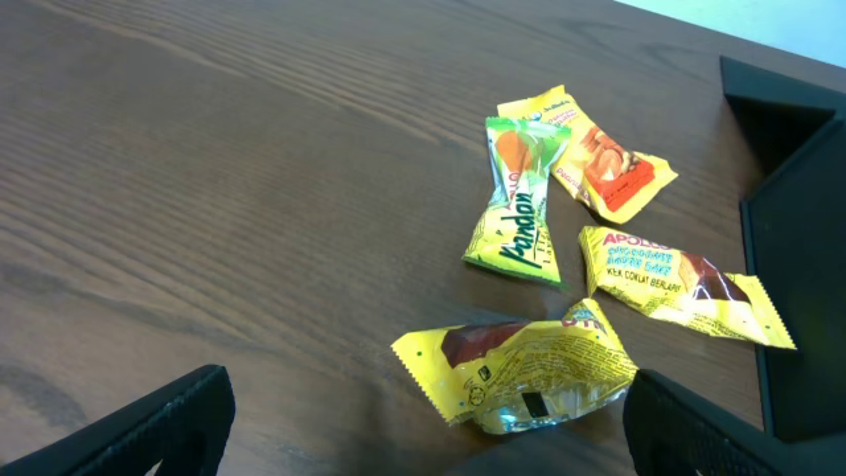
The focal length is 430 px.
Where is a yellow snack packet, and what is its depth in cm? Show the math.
Location: (518, 376)
Endpoints: (423, 389), (625, 351)
Span in pixels = sqrt((625 - 423)^2 + (389 - 351)^2) = 206 px
Actual span ≈ 9.2 cm
Depth = focal length * actual span / span in pixels = 430 * 9.2 / 206 = 19.2 cm
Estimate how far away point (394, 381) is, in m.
0.21
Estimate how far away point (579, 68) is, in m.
0.40
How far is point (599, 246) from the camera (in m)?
0.25
